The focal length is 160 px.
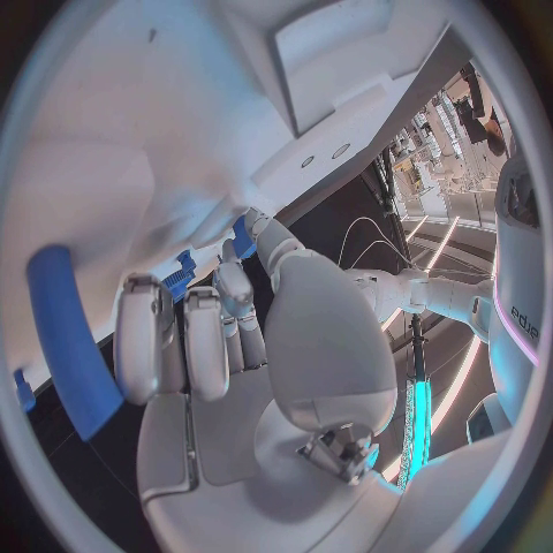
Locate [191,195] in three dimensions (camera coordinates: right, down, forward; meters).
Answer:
(-0.043, -0.036, 0.074)

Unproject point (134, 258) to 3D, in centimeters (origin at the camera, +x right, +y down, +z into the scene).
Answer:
(-8.6, -0.9, 7.5)

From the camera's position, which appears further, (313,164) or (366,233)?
(366,233)

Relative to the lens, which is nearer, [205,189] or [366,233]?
[205,189]

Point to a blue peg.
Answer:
[69,339]

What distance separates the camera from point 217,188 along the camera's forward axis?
3.37 inches

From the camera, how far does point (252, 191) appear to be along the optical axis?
0.393ft

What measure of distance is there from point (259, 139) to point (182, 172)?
42mm

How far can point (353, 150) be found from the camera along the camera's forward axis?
150 mm

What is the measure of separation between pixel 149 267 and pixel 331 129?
15.7cm

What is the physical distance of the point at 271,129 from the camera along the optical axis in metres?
0.067

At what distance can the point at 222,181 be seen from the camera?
0.084m

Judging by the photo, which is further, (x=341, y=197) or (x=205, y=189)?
(x=341, y=197)

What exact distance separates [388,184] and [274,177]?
68.7 cm

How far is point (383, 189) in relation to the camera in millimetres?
529

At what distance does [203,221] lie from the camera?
10.9cm

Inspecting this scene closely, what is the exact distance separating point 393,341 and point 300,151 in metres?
3.317

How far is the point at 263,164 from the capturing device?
0.095 meters
